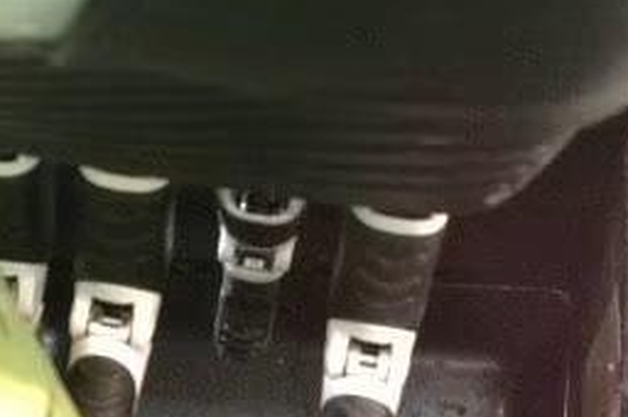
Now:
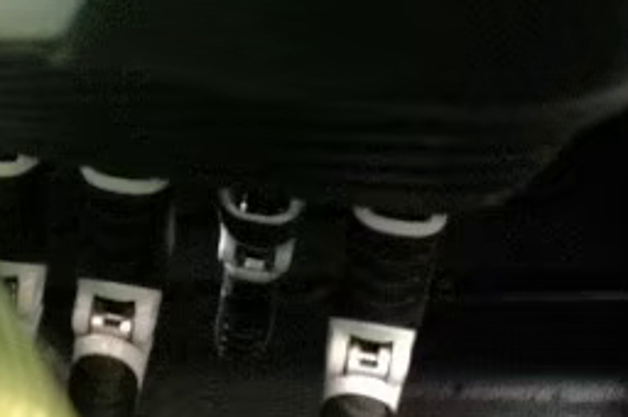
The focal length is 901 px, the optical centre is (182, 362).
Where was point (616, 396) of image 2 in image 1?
[488, 366]
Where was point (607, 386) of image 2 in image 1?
[481, 358]
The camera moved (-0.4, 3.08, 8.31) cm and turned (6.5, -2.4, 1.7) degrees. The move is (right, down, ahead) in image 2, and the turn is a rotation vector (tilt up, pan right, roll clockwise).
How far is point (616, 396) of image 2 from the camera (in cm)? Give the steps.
In image 1: (488, 366)
Lens distortion: too large to triangulate
Depth ≈ 32.7 cm
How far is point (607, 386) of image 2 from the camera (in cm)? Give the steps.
In image 1: (481, 358)
Lens distortion: too large to triangulate
Depth ≈ 32.9 cm
